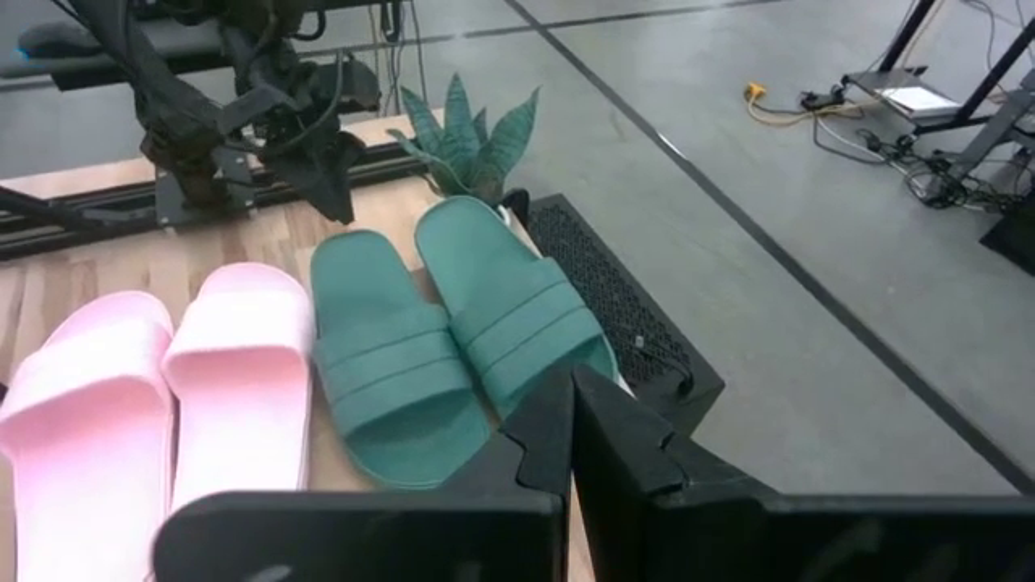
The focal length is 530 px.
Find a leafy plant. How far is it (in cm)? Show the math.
Position in the image: (473, 156)
Endpoints: (413, 126), (524, 149)
Size in the image = √((524 − 413)² + (149 − 126)²) = 113 px
True size ≈ 13.1 cm
Depth = focal length × true size / size in the image = 530 × 13.1 / 113 = 61.4 cm
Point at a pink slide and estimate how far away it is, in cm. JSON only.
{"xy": [235, 366], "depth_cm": 37.1}
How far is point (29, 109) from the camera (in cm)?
234.7
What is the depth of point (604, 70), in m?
2.899
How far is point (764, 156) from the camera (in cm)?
249.2
